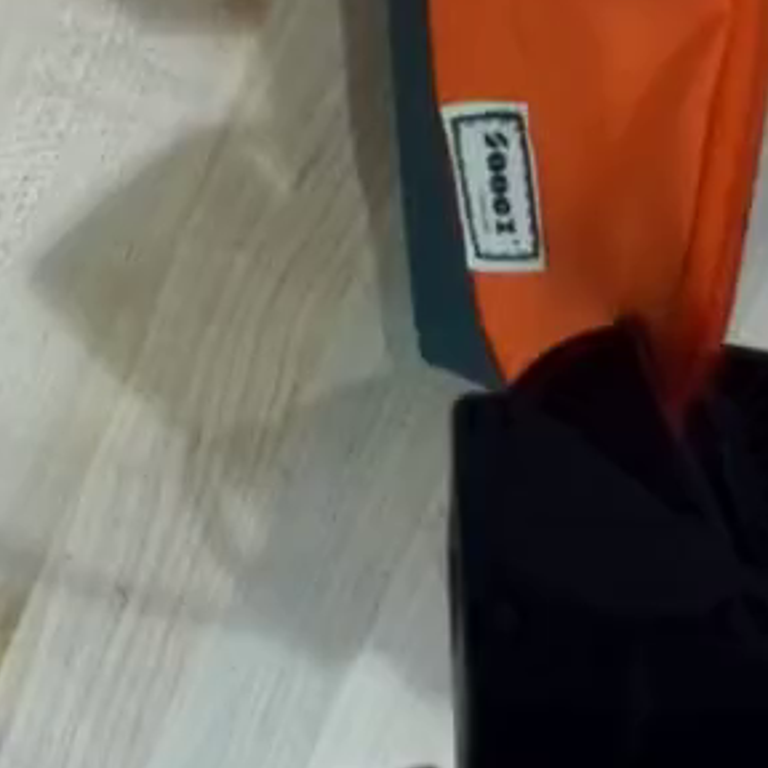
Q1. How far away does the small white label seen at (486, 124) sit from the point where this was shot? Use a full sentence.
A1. The distance between the lens and the small white label seen at (486, 124) is 20.8 cm.

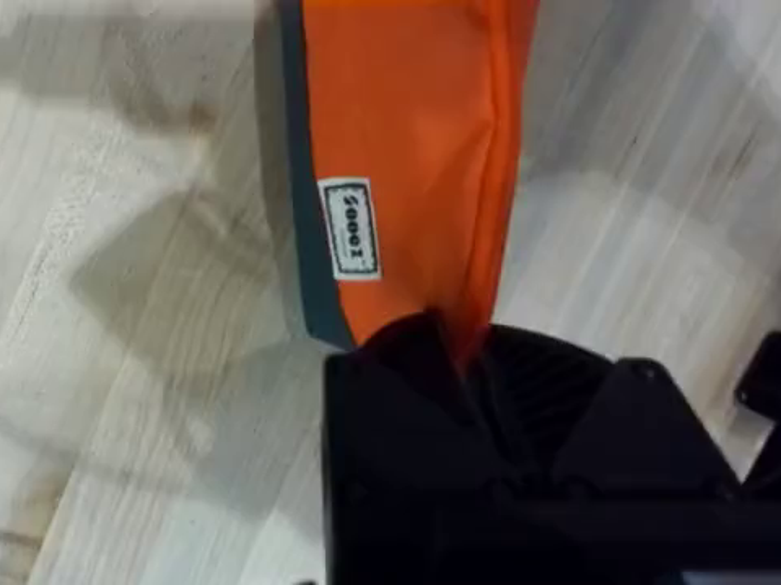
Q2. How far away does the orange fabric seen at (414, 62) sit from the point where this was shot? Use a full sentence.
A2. The distance between the lens and the orange fabric seen at (414, 62) is 17.7 cm.

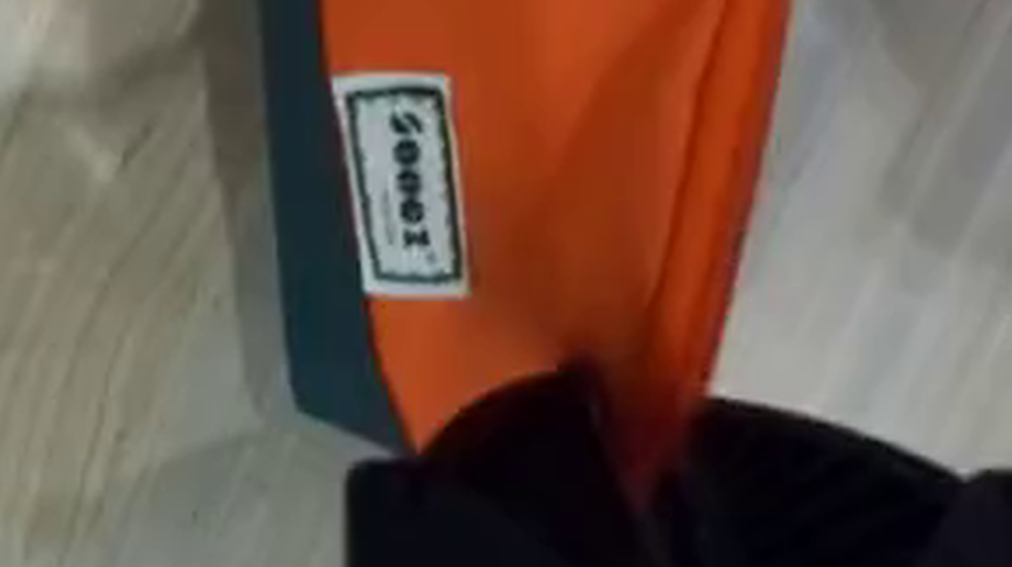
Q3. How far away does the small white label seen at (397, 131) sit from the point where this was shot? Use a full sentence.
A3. The distance between the lens and the small white label seen at (397, 131) is 20.4 cm.

